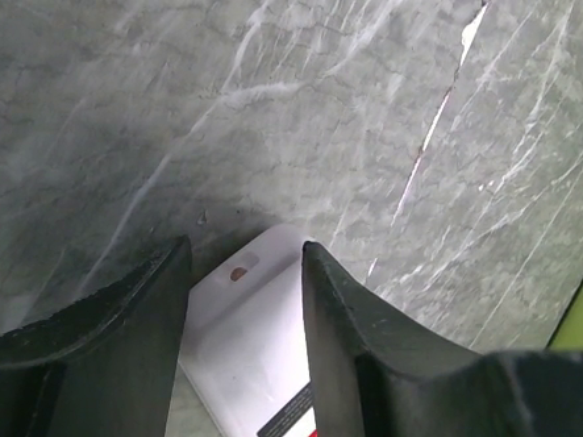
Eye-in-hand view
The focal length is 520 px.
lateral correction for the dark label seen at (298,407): 1.8 cm right
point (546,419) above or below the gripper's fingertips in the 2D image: below
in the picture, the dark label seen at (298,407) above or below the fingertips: below
